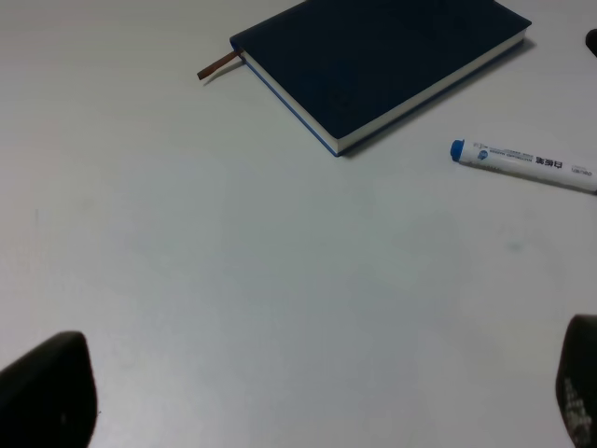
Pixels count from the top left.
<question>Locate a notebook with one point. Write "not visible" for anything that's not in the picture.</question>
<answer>column 374, row 61</answer>
